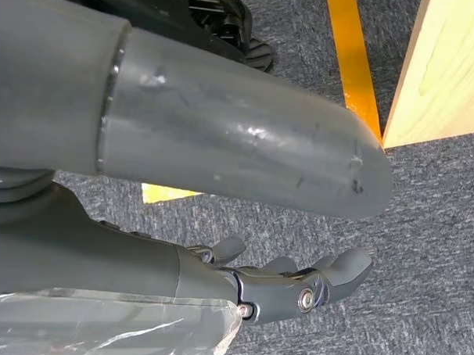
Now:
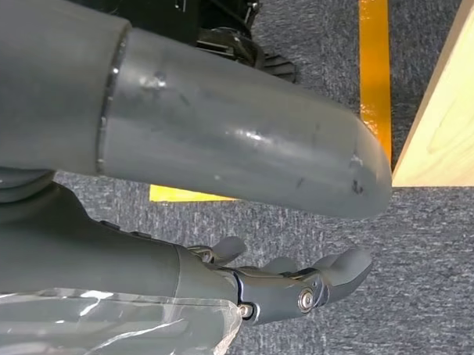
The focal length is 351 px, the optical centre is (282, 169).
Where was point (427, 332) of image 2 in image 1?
[441, 282]
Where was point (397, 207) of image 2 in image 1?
[393, 167]
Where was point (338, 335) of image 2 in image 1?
[356, 302]
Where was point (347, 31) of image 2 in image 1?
[316, 6]
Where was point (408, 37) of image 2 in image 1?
[376, 3]
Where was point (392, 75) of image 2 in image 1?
[366, 42]
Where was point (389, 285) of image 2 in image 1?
[398, 243]
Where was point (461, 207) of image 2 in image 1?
[453, 157]
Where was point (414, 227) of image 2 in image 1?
[412, 183]
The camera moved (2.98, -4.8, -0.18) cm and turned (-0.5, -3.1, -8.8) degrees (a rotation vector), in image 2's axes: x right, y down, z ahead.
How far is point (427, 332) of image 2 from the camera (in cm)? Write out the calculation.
Match in image 1: (441, 282)
Lens distortion: small
Corrected for the turn = (441, 282) rotated by (0.5, 3.1, 8.8) degrees = (444, 306)
Shift in y = 306 - 332 = -26 px
Pixels from centre = 306 - 169 = 137 px
Depth = (focal length · move down - pixels from centre · move ahead) / shift = (351 · (-4.8) - 137 · (-0.18)) / (-26) = (-1684.8 - (-24.66)) / (-26) = -1660.14 / (-26) = 63.9 cm
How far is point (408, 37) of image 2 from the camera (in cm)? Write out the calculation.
Match in image 1: (376, 3)
Lens distortion: small
Corrected for the turn = (376, 3) rotated by (0.5, 3.1, 8.8) degrees = (422, 14)
Shift in y = 14 - 37 = -23 px
Pixels from centre = 14 - 169 = -155 px
Depth = (focal length · move down - pixels from centre · move ahead) / shift = (351 · (-4.8) - (-155) · (-0.18)) / (-23) = (-1684.8 - 27.9) / (-23) = -1712.7 / (-23) = 74.5 cm
